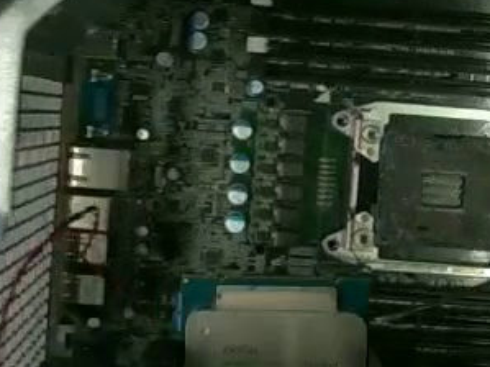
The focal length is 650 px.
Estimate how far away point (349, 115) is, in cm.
29.5
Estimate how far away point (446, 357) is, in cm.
29.5
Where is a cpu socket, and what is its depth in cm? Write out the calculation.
Location: (438, 189)
Edge pixels: (435, 273), (447, 106)
Size in pixels = sqrt((447 - 435)^2 + (273 - 106)^2) = 167 px
Real size ≈ 7.6 cm
Distance = focal length * real size / size in pixels = 650 * 7.6 / 167 = 29.6 cm
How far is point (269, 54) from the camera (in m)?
0.29
